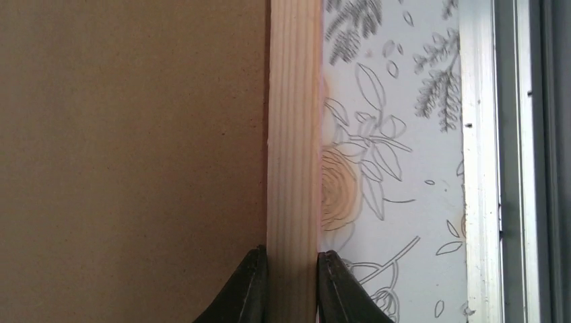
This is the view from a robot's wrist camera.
Input: How far apart, point to point, are pixel (169, 217) and pixel (455, 153) in inches? No need to be exact.
Output: 4
Input: What is the distance between the camera and pixel (395, 38) in inches? No need to be exact.
Output: 5
Input: Depth reading at pixel (308, 243) in inches? No need to be exact.
Output: 3
Input: distance from pixel (395, 38) to pixel (104, 223) in inches? No need to be exact.
Output: 5
Input: Please compare the pale wooden rail at (293, 135) and pixel (237, 161) and say which is nearer to the camera.
Output: pale wooden rail at (293, 135)
Input: Tell me how far into the scene pixel (262, 143) sits, measured from the camera. Use inches. No need to be exact.
Output: 4
Input: Is pixel (455, 153) nearer than 2.7 in to the camera or not?
Output: no
